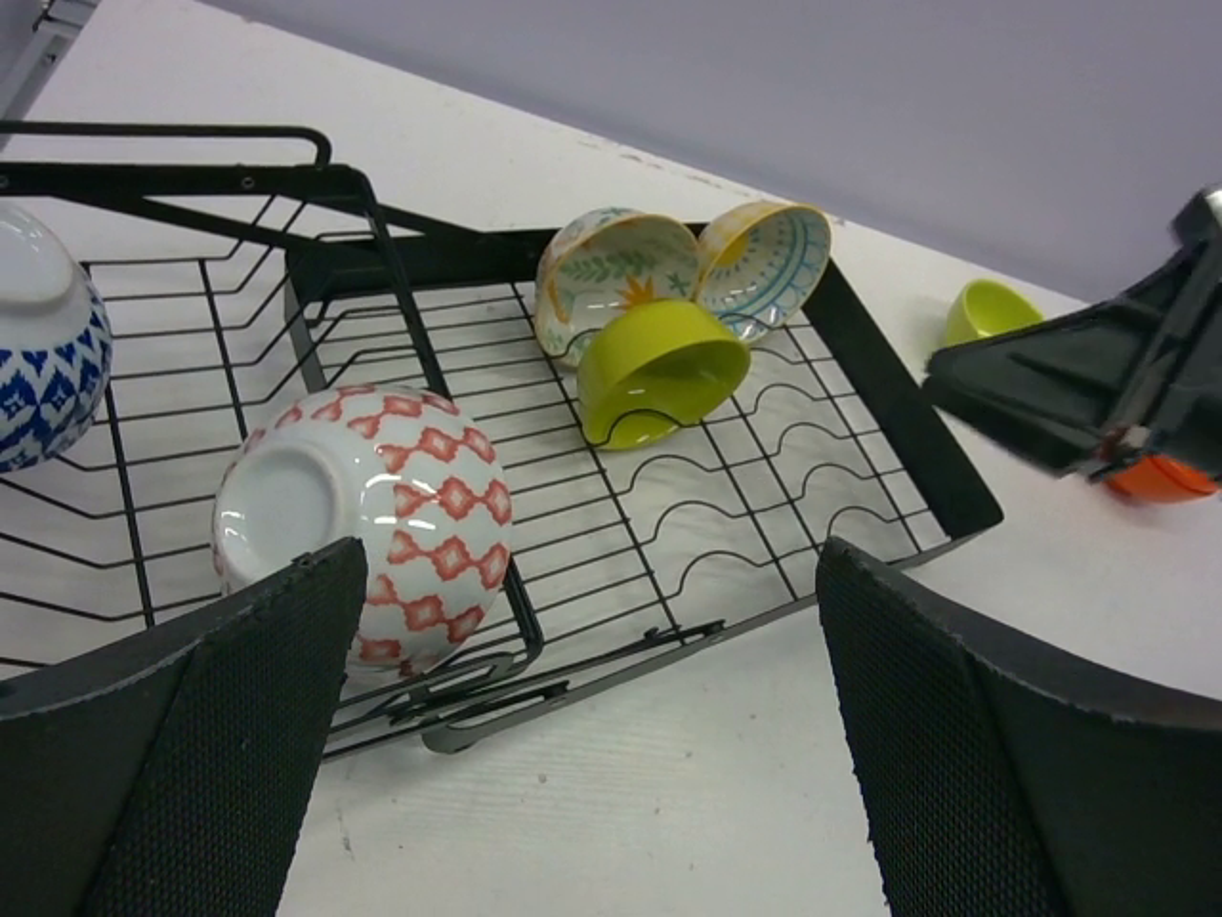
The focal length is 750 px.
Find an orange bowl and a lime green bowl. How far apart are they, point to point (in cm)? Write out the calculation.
Orange bowl: at (1159, 478), depth ≈ 64.3 cm
Lime green bowl: at (676, 344), depth ≈ 41.1 cm
Difference in the image plane ≈ 44.7 cm
Depth difference = 64.3 - 41.1 = 23.2 cm
Straight-line distance = √(difference in the image plane² + depth difference²) = √(44.7² + 23.2²) = 50.4 cm
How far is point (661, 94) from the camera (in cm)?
65.5
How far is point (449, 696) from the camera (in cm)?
26.6
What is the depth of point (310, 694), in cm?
12.6
